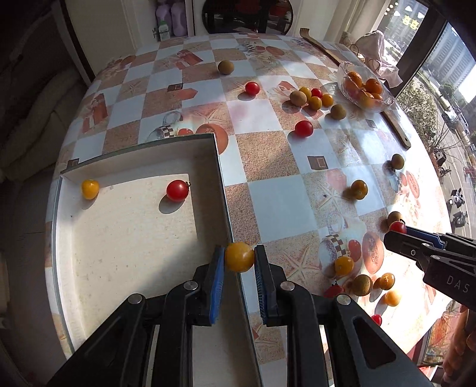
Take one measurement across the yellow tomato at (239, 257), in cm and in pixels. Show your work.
Real size ≈ 2.1 cm
Edge pixels: (239, 241), (239, 272)
Apparent size = 272 - 241 = 31 px
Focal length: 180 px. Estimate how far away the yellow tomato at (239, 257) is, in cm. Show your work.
Depth = focal length × real size / apparent size = 180 × 2.1 / 31 = 12.2 cm
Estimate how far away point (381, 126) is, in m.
0.252
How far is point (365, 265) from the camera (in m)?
0.174
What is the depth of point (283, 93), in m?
0.249
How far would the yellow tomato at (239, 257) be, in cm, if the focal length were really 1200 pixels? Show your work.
Depth = focal length × real size / apparent size = 1200 × 2.1 / 31 = 81.3 cm
